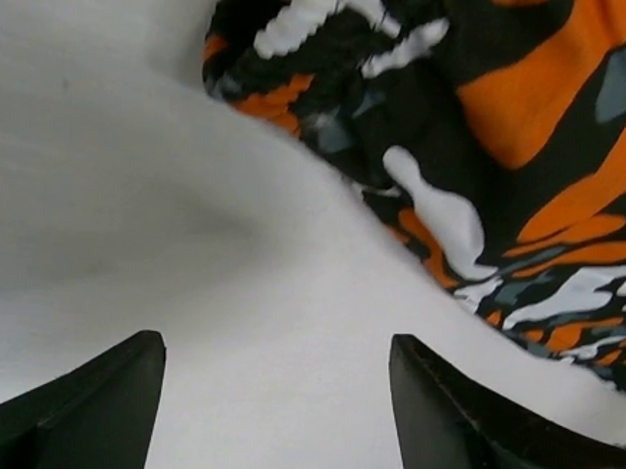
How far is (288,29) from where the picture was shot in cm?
10.8

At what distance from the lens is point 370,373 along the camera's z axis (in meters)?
0.272

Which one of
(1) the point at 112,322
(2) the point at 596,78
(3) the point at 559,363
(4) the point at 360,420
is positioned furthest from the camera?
(3) the point at 559,363

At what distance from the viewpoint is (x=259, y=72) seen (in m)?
0.117

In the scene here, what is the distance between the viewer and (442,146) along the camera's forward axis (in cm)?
12.9

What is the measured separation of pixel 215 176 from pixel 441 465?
0.100m

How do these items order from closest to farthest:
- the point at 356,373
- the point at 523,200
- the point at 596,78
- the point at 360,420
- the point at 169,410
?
the point at 596,78, the point at 523,200, the point at 169,410, the point at 356,373, the point at 360,420

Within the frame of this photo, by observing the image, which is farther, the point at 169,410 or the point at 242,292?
the point at 169,410

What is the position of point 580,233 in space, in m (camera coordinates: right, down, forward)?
(0.077, 0.000, 0.165)

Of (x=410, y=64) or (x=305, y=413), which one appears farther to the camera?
(x=305, y=413)

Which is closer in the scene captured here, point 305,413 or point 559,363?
point 305,413

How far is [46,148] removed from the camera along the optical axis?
13.5 centimetres

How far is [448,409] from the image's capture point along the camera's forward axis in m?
0.091

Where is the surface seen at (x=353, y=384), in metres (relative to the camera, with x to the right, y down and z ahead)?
(0.020, 0.074, 0.274)

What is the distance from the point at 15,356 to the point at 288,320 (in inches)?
3.81

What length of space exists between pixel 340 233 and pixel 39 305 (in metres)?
0.099

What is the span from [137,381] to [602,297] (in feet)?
0.601

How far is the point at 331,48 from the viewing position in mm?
112

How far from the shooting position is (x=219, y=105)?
14.6 centimetres

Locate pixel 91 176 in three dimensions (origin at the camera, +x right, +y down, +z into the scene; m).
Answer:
(-0.057, -0.015, 0.145)

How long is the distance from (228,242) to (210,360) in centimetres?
6.2

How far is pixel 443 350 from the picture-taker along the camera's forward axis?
0.939 ft

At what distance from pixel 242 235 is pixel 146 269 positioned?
0.032 m
